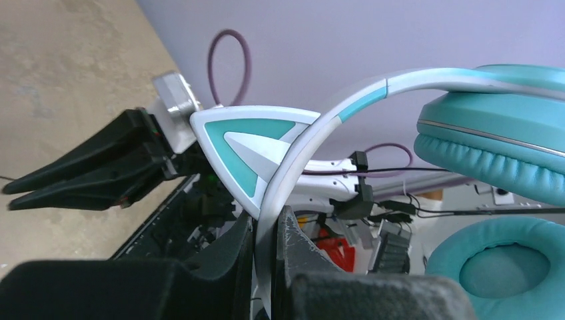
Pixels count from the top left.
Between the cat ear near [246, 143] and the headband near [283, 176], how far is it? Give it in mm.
20 millimeters.

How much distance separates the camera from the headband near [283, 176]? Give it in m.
0.118 meters.

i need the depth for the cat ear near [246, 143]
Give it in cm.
11.7 centimeters.

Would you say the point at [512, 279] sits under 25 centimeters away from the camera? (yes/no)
Yes.

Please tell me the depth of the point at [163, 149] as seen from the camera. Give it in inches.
11.0 inches.

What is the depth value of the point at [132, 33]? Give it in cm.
64.4 centimeters.

